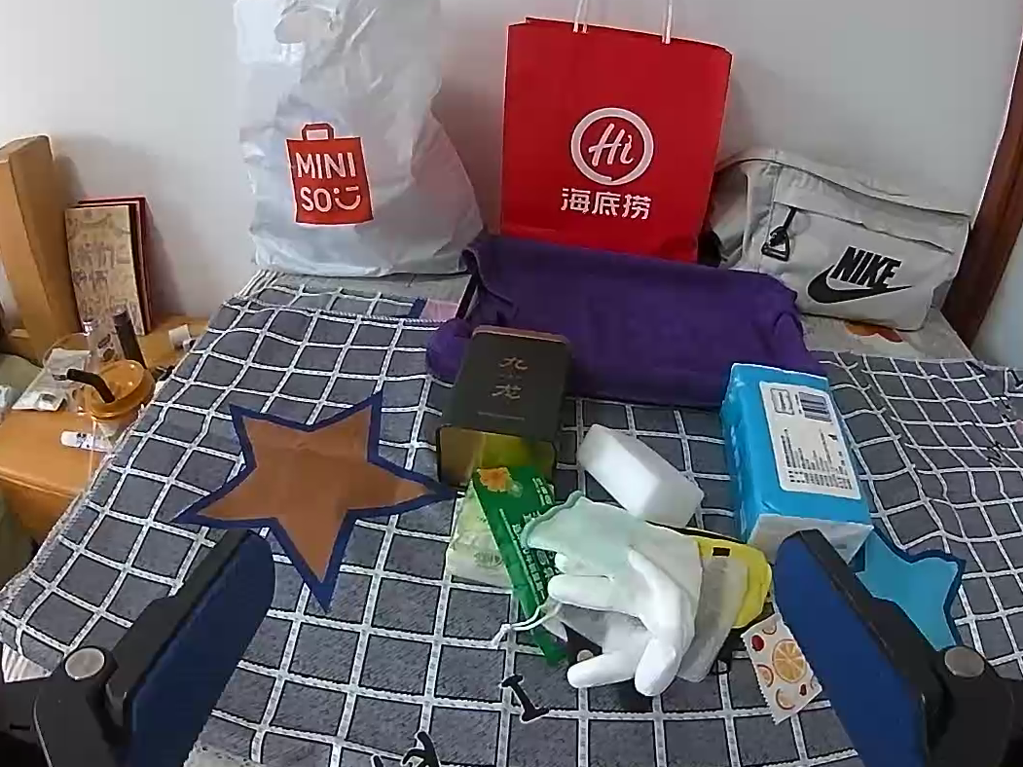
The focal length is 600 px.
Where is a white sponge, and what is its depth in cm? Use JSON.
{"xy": [640, 480], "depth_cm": 35.9}
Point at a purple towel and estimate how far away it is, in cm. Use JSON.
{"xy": [657, 331], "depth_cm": 58.9}
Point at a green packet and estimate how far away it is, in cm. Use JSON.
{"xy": [516, 493], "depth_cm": 36.1}
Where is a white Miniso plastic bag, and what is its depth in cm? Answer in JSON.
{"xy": [359, 181], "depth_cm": 53.1}
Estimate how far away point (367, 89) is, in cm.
48.5
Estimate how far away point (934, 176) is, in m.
0.683
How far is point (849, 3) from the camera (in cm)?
56.5
